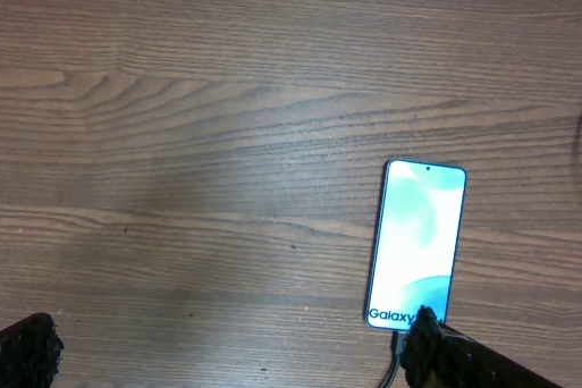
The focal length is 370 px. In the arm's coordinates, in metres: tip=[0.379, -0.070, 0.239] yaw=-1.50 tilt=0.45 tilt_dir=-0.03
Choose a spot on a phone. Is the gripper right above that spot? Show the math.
Phone: pixel (424, 186)
Where the gripper would land: (224, 238)
Gap right in the picture ~ 0.184 m
Gap up in the picture ~ 0.050 m
Picture right, in the arm's axes = (cos(yaw), sin(yaw)) = (cos(-1.50), sin(-1.50)) = (0.071, -0.997)
Picture up, in the arm's axes = (-sin(yaw), cos(yaw)) = (0.997, 0.071)
Move = gap right * picture right + gap up * picture up = 0.184 * (0.071, -0.997) + 0.050 * (0.997, 0.071) = (0.063, -0.180) m
New position = tip + move = (0.379, -0.070) + (0.063, -0.180) = (0.442, -0.250) m
Distance to move = sqrt(0.063**2 + (-0.180)**2) = 0.191 m
Lined up (within 0.02 m)? 0.191 >= 0.02, so no
